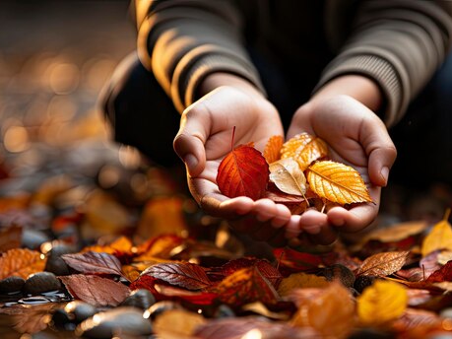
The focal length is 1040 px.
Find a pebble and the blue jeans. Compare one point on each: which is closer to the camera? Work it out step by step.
Pebble: pixel (114, 323), depth ≈ 76.3 cm
Blue jeans: pixel (422, 140), depth ≈ 120.9 cm
Depths: 76.3 < 120.9
Closer to the camera: pebble
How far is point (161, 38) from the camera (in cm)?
108.5
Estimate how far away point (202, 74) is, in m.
1.008
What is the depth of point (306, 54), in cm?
126.8
